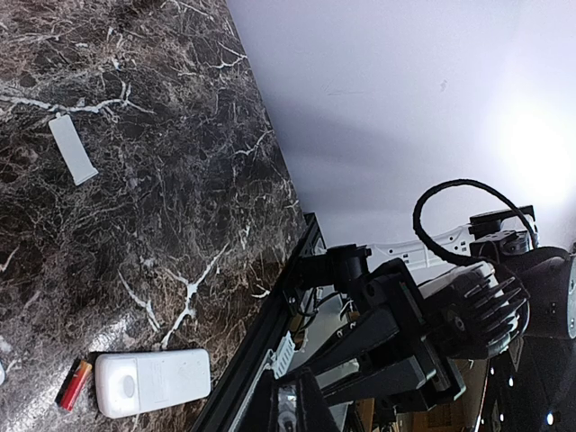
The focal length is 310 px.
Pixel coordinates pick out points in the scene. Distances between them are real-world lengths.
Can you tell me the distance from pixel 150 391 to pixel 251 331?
20.8 cm

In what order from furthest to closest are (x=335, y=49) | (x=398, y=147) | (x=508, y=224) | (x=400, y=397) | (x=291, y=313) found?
(x=398, y=147) → (x=335, y=49) → (x=291, y=313) → (x=508, y=224) → (x=400, y=397)

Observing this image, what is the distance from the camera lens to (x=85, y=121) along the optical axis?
0.236m

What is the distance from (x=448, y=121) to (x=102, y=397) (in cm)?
75.1

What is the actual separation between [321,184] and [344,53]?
0.318 meters

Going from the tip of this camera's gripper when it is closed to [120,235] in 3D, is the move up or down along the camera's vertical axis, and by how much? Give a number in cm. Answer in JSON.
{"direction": "up", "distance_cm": 3.7}

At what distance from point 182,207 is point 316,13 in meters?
0.551

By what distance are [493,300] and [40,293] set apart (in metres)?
0.269

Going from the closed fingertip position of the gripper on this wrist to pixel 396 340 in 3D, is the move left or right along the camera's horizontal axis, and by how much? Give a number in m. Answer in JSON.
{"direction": "right", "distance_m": 0.064}

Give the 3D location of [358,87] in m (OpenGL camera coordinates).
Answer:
(0.175, 0.289, -0.635)

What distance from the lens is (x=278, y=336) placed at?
0.486 metres

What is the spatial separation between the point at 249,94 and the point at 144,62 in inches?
11.30

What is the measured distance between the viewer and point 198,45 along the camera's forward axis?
435 millimetres

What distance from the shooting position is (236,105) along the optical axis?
1.696 feet

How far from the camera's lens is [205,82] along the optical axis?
43.9 centimetres

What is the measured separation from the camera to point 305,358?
0.554m

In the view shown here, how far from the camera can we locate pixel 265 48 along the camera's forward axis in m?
0.655

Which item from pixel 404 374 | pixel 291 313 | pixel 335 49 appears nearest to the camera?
pixel 404 374

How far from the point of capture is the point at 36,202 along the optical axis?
0.184 metres

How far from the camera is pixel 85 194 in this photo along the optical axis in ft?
0.746

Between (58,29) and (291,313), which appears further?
(291,313)

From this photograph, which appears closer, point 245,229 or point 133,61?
point 133,61

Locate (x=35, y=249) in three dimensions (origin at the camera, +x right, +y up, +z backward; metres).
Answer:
(-0.180, -0.024, -0.177)

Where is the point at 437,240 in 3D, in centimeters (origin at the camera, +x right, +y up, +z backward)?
(27.1, -4.1, -48.4)

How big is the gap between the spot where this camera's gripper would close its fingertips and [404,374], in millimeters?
92

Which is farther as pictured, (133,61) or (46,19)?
(133,61)

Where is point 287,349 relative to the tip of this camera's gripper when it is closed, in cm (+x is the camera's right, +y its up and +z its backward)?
(1.0, -17.3, -40.4)
